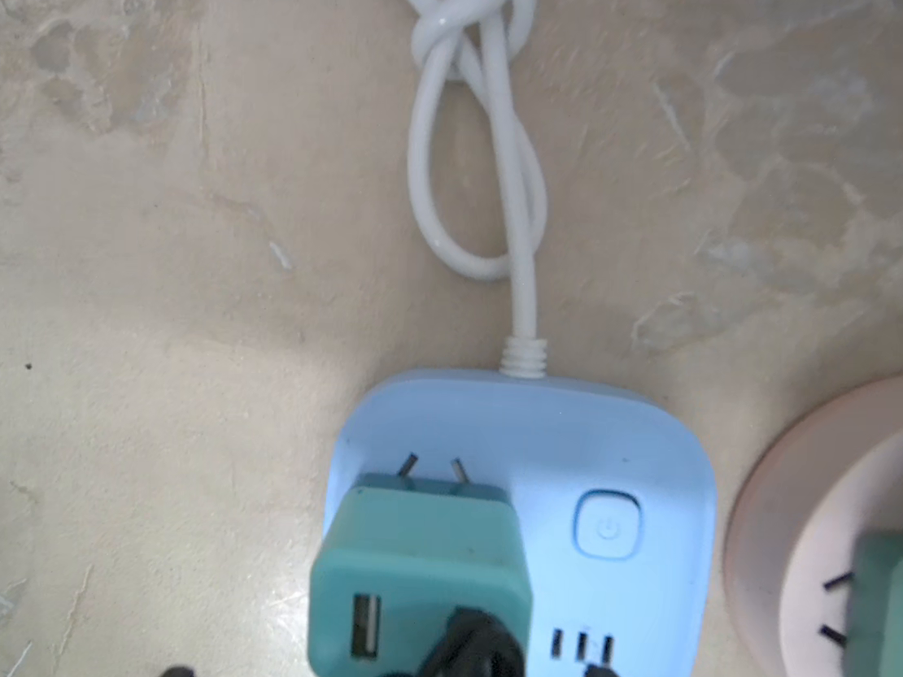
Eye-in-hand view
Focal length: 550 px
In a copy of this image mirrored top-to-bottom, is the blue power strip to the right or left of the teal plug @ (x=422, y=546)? Right
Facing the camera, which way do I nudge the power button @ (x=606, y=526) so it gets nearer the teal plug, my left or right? Right
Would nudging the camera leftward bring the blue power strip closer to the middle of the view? No
